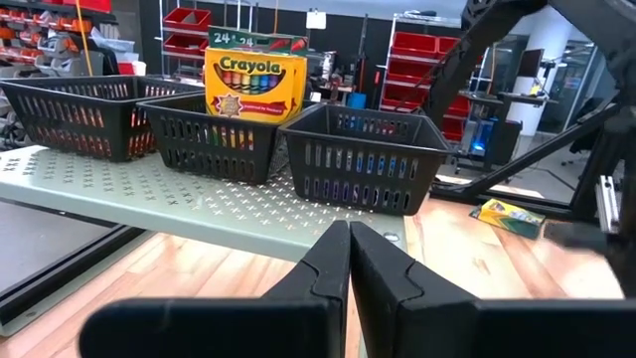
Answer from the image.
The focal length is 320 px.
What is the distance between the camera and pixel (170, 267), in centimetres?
About 38.7 cm
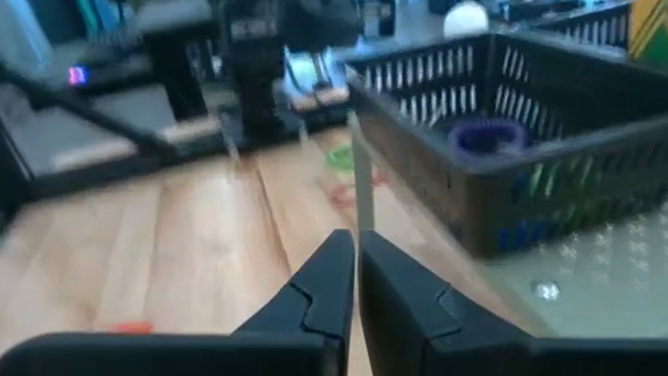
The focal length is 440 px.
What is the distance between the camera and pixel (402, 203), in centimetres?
About 47.8 cm
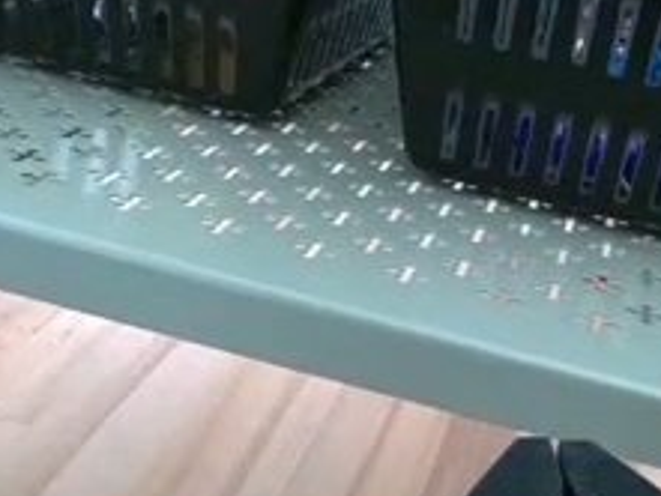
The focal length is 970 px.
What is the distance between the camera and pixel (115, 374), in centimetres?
About 39.2 cm
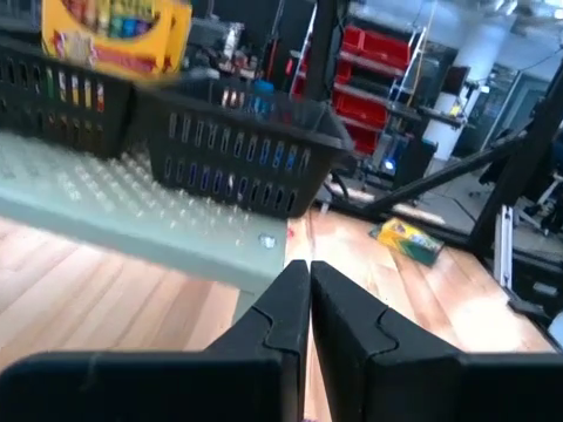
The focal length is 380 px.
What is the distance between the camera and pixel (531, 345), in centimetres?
About 47.7 cm
